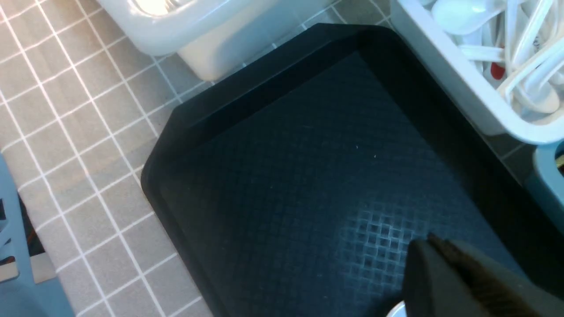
- Point [156, 15] is it farther from camera than point [490, 250]?
- No
- Please tell me the depth of point [343, 119] as seen from the camera. A rough figure will do.
- 42 cm
- Give the depth of point [216, 157] relative to the camera. A rough figure will do.
- 42 cm
- From the camera, how far is point [83, 53]? A rough figure will do.
- 45 cm
- So how far away from us is point [323, 51] in this picture? A rough figure will do.
- 42 cm
- depth from camera for point [320, 24]
A rough figure will do.
- 42 cm
- Point [343, 119] to point [83, 53], how far? A rough figure will do.
- 30 cm
